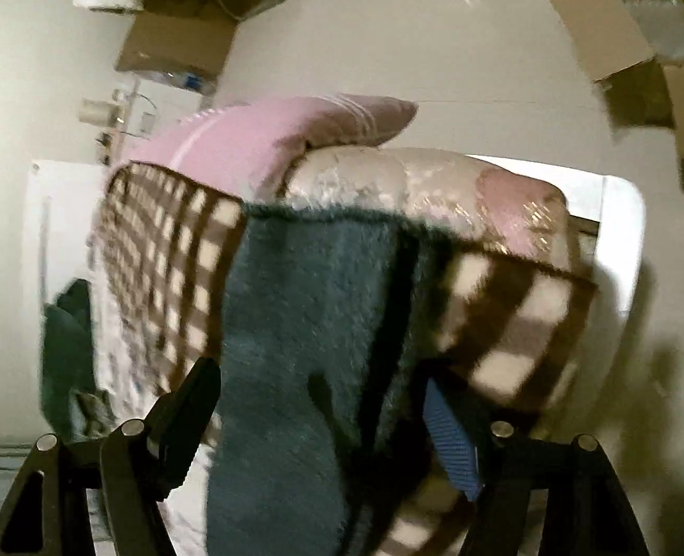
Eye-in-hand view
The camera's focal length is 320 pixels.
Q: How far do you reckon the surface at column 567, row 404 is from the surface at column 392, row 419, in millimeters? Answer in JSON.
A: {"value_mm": 64}
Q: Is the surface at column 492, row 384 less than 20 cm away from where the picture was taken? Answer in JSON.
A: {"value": true}
